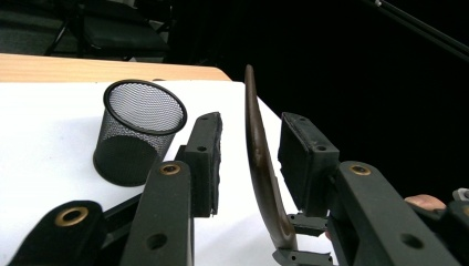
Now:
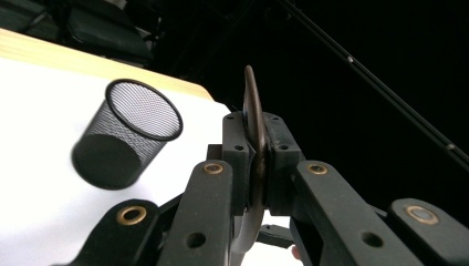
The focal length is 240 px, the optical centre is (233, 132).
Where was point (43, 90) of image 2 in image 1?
[60, 104]
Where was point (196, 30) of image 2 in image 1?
[206, 10]
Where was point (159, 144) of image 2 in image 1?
[165, 138]
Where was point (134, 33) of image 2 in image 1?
[147, 28]
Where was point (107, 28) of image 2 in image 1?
[120, 28]
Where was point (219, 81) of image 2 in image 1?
[239, 58]
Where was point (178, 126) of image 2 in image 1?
[182, 117]
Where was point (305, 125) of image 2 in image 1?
[336, 87]
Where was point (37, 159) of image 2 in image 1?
[63, 168]
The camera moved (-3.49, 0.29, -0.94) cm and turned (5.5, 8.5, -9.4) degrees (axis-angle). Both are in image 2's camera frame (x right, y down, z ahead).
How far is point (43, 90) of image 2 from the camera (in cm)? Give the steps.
Match in image 1: (60, 104)
Lens distortion: small
With the camera's turn undone = (60, 104) rotated by (-5.5, -8.5, 9.4) degrees = (8, 91)
Parallax in x = 8 - 43 = -35 px
Pixels from centre = 8 - 233 = -225 px
Depth = (focal length * move right - pixels from centre * move ahead) / parallax = (240 * (-3.49) - (-225) * (-0.94)) / (-35) = (-837.6 - 211.5) / (-35) = -1049.1 / (-35) = 30.0 cm
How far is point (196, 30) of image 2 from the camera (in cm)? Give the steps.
Match in image 1: (206, 10)
Lens distortion: small
With the camera's turn undone = (206, 10) rotated by (-5.5, -8.5, 9.4) degrees = (189, 30)
Parallax in x = 189 - 196 = -7 px, too small to triangulate
Depth by eye: about 141.6 cm
